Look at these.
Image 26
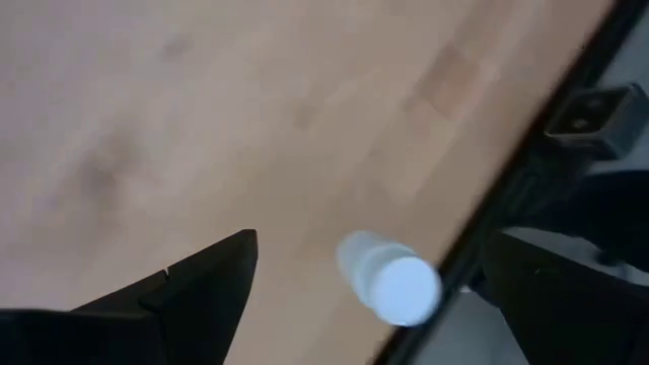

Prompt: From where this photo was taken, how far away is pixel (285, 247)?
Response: Relative to the camera, pixel (285, 247) sits at a depth of 21.6 cm.

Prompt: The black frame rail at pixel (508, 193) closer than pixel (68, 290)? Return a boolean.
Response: false

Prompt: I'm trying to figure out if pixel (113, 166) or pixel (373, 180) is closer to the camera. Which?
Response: Measured from the camera, the closer of pixel (113, 166) and pixel (373, 180) is pixel (113, 166).

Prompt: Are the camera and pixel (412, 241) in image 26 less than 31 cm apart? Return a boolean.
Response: true

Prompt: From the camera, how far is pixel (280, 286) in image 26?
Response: Pixel (280, 286) in image 26 lies at roughly 21.6 cm from the camera.

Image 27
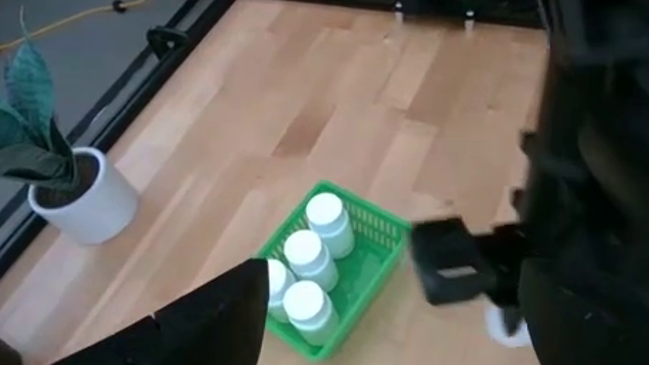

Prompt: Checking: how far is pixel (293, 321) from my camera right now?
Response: The distance between the lens and pixel (293, 321) is 38.3 cm.

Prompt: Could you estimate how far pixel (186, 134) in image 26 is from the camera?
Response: From the lens, pixel (186, 134) in image 26 is about 19.9 cm away.

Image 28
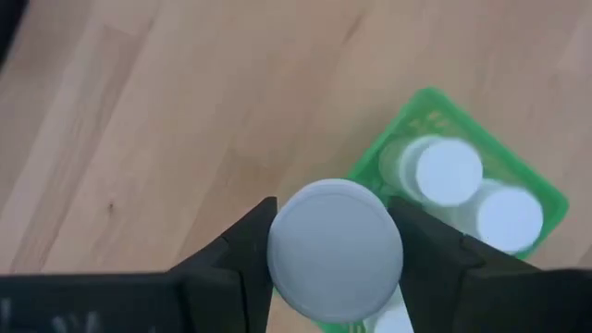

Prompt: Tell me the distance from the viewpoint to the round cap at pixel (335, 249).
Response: Seen from the camera, the round cap at pixel (335, 249) lies at a depth of 8.1 cm.

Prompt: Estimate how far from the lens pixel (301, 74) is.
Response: Pixel (301, 74) is at a depth of 22.9 cm.

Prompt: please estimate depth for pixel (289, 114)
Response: As far as I can tell, pixel (289, 114) is 23.2 cm from the camera.

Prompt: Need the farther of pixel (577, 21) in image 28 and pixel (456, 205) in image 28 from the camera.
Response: Of pixel (577, 21) in image 28 and pixel (456, 205) in image 28, the one sitting further away is pixel (577, 21) in image 28.

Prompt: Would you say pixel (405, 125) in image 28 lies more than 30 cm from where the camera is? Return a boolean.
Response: false

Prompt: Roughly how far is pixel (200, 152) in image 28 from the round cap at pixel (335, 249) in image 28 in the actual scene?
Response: A string stretched from pixel (200, 152) in image 28 to the round cap at pixel (335, 249) in image 28 would measure 18.0 cm.

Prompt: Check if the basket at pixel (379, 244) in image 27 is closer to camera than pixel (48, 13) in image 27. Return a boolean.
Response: true

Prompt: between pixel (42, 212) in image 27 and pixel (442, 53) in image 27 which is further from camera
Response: Ranking pixel (42, 212) in image 27 and pixel (442, 53) in image 27 by depth, the farther comes out as pixel (442, 53) in image 27.

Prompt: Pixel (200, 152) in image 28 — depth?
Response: Pixel (200, 152) in image 28 lies at roughly 23.5 cm from the camera.

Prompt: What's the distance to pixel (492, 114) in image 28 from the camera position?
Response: Pixel (492, 114) in image 28 lies at roughly 22.9 cm from the camera.

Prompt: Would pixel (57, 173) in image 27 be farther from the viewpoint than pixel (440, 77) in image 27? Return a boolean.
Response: false

